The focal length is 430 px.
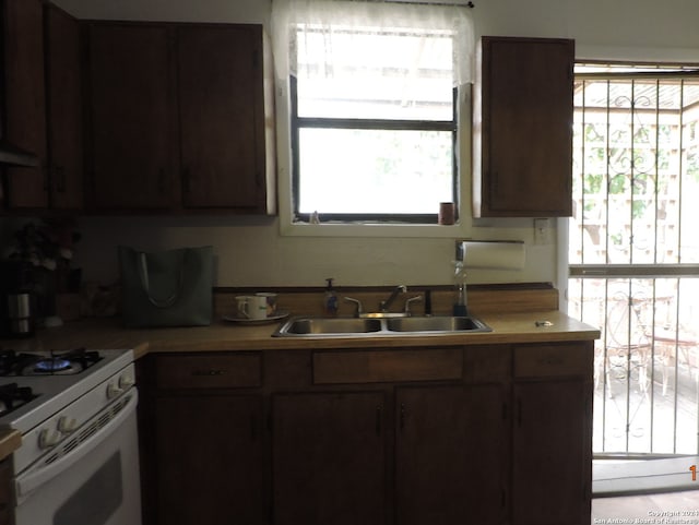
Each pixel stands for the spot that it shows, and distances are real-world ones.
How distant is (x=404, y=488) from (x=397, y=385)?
0.42 m

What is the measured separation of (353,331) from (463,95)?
1346 mm

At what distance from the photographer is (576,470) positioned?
1.78 meters

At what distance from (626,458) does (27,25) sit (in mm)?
3492

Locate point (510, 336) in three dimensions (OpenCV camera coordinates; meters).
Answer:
(0.64, 0.30, 1.70)

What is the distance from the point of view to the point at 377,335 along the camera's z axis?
168 cm

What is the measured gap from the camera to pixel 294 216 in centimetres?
229

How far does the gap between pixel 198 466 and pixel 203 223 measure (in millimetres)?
1148

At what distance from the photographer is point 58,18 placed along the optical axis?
1727 mm

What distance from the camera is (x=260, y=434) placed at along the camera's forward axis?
5.48 feet

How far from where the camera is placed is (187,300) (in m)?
1.87

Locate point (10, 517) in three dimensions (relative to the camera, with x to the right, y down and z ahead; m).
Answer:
(-0.77, 0.58, 0.97)

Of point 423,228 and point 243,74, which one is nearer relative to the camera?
point 243,74

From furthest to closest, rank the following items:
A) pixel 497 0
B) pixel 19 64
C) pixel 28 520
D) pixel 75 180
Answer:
pixel 497 0 → pixel 75 180 → pixel 19 64 → pixel 28 520

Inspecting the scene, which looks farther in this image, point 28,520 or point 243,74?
point 243,74

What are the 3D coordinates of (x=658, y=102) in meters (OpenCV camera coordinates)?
(1.70, -0.88, 2.34)

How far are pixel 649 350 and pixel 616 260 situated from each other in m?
0.58

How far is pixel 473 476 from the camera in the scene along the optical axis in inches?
67.9

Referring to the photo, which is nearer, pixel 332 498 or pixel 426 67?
pixel 332 498

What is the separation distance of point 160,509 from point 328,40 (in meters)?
2.21

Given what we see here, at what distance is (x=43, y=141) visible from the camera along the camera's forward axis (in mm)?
1647

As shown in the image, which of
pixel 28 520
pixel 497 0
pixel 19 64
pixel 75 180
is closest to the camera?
pixel 28 520

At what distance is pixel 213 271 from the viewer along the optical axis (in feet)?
7.18
